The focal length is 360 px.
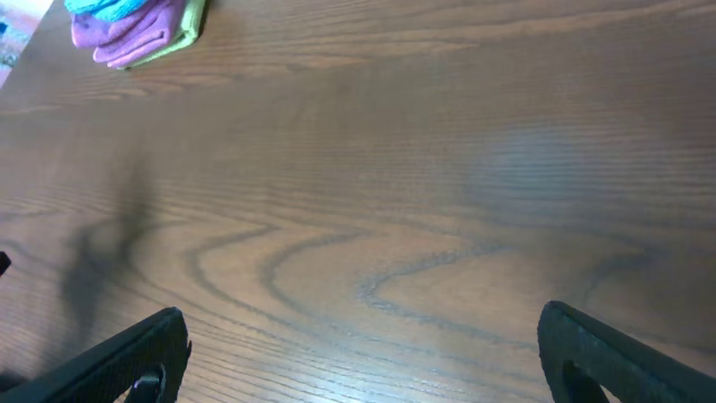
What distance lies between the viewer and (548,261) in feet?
0.772

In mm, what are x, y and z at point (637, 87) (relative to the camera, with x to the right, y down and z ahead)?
(199, -79, 253)

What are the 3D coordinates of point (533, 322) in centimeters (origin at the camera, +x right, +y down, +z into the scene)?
(11.2, 7.7, 22.6)

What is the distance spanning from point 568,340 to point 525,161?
0.212m

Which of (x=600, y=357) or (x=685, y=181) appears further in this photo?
(x=685, y=181)

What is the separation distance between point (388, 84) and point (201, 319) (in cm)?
27.7

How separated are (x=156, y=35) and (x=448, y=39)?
0.399 m

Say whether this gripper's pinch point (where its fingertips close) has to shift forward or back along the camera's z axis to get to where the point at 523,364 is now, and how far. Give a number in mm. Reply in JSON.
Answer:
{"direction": "forward", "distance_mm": 125}

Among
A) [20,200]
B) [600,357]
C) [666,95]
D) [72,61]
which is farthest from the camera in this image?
[72,61]

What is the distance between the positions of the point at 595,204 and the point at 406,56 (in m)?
0.208

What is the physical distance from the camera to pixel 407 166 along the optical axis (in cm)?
30.2

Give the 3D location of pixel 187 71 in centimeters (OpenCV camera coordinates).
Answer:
(-22.7, -17.4, 48.9)

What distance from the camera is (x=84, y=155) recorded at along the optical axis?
1.696 feet

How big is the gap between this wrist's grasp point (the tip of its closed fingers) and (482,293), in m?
0.175

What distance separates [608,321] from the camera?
211mm

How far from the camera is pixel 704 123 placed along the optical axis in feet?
0.751

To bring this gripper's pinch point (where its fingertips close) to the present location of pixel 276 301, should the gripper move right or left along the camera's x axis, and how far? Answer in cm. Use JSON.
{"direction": "left", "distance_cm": 6.5}

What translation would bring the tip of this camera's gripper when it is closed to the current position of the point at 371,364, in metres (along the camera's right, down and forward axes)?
(0.012, 0.081, 0.160)

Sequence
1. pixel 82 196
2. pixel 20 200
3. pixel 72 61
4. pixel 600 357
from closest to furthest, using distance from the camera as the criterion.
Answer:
1. pixel 600 357
2. pixel 82 196
3. pixel 20 200
4. pixel 72 61

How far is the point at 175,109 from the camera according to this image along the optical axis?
18.45 inches

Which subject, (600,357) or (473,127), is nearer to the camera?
(600,357)

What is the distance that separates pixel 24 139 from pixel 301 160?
584 millimetres

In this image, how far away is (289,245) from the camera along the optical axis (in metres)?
0.320

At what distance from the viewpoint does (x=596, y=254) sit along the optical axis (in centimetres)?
22.6

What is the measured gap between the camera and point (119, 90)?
0.547 metres

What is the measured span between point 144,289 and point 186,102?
236 mm

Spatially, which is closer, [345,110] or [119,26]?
[345,110]
